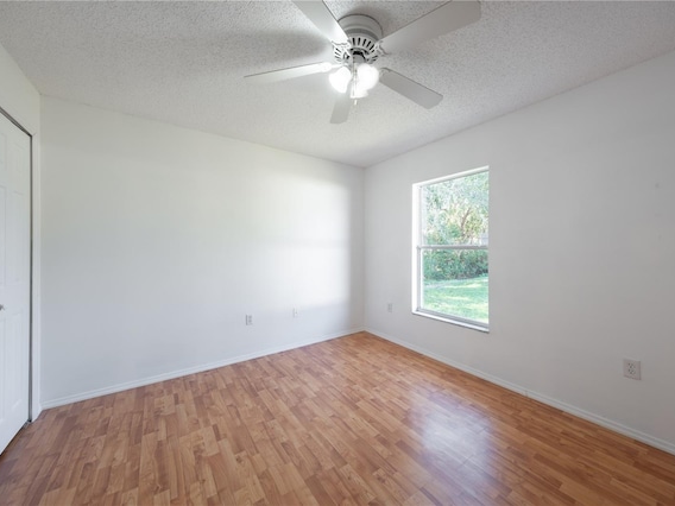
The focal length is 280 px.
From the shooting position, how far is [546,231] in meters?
2.23

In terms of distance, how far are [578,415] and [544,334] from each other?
0.60 m

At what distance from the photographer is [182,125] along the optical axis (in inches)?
112

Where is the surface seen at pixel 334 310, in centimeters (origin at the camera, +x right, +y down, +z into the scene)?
(-3, 83, 394)

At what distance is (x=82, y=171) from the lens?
2477mm

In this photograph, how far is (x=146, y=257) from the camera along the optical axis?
273cm

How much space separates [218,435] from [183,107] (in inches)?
104

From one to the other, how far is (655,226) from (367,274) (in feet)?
9.90

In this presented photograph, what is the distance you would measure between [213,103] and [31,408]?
8.98 feet

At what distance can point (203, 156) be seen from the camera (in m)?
2.99

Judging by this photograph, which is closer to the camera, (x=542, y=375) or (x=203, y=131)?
(x=542, y=375)

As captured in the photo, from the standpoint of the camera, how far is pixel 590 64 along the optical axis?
1775 millimetres

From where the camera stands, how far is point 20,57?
1.89 meters

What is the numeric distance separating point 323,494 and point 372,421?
677mm

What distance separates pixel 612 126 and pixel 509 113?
789 millimetres

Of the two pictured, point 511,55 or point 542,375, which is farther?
point 542,375

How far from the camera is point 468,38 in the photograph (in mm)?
1585

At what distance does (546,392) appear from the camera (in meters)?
2.20

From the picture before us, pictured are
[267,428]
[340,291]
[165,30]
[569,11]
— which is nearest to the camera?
[569,11]

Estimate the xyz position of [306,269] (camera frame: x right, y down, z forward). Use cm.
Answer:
(-40, 22, 370)

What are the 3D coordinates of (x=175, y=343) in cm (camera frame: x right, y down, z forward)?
(-161, 91, 284)

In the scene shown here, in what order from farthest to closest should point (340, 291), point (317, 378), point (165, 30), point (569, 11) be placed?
point (340, 291) > point (317, 378) > point (165, 30) > point (569, 11)

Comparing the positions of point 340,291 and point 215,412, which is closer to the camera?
point 215,412
